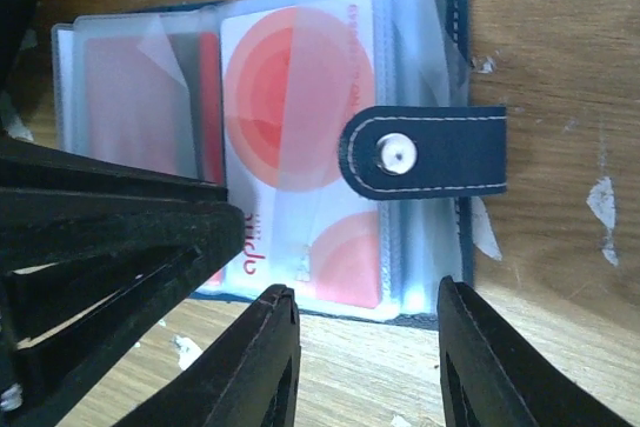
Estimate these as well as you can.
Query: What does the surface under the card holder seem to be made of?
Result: Worn wood or wood-look material
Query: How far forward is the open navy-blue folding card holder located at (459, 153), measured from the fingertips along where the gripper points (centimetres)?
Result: 2.7 centimetres
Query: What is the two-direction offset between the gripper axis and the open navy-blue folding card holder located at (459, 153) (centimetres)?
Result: right by 2.2 centimetres, then up by 2.3 centimetres
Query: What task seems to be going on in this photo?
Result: The gripper seems to be reaching toward an open card holder, perhaps to close it or handle its cards.
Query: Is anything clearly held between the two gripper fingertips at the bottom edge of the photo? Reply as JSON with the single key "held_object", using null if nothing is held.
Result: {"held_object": null}
